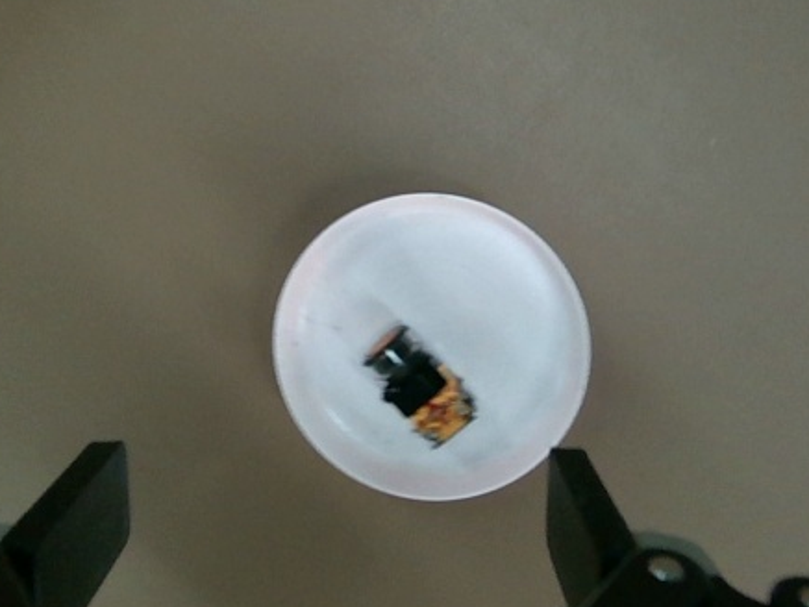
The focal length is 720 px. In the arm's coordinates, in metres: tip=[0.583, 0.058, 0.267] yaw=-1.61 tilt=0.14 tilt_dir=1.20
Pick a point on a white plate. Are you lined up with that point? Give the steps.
White plate: pixel (443, 265)
Spot straight below the gripper: (426, 274)
Offset right in the image ≈ 0.010 m
Offset up in the image ≈ 0.005 m
Image right, in the arm's axes = (cos(yaw), sin(yaw)) = (cos(-1.61), sin(-1.61)) = (-0.039, -0.999)
Image up, in the arm's axes = (-sin(yaw), cos(yaw)) = (0.999, -0.039)
Move = offset right · image right + offset up · image up = 0.010 · (-0.039, -0.999) + 0.005 · (0.999, -0.039) = (0.005, -0.010) m
Target = tip + move = (0.583, 0.058) + (0.005, -0.010) = (0.588, 0.048) m
Length of the move = √(0.005² + (-0.010)²) = 0.011 m
Lined up (within 0.02 m)? 0.011 < 0.02, so yes
